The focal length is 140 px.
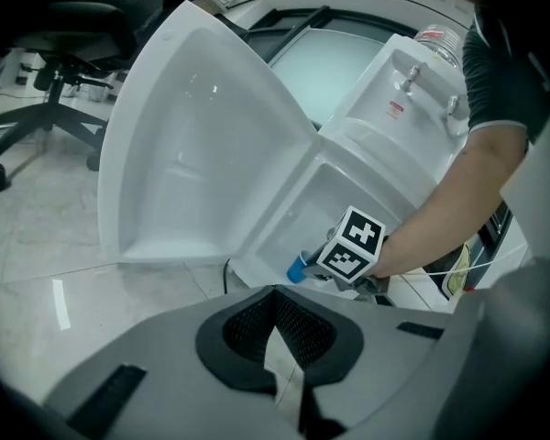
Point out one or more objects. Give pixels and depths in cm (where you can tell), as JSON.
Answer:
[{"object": "cup", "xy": [296, 269]}, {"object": "compartment door", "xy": [203, 143], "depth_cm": 15.7}, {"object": "office chair", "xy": [59, 81]}]

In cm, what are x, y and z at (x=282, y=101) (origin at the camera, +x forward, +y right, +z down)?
(15.3, 1.1, -16.0)

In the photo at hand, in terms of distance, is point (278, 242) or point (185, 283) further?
point (278, 242)

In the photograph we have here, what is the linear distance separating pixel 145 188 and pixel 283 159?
228 millimetres

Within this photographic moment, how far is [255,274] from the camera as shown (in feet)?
1.146

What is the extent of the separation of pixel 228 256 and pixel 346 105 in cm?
42.4

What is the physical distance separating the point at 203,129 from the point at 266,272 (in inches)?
13.31

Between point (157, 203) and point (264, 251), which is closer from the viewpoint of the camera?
point (157, 203)

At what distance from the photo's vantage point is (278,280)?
1.149ft

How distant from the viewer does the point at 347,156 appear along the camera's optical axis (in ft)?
0.736

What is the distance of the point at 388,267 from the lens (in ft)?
0.527

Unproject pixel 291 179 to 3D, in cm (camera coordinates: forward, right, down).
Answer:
(28.5, 3.4, -8.6)

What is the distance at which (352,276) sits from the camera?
0.505ft

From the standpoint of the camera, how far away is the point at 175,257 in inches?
8.58

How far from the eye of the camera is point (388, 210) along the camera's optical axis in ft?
0.764

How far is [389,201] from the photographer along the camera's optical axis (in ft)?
0.734

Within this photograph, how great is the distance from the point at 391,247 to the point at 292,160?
22.0 cm
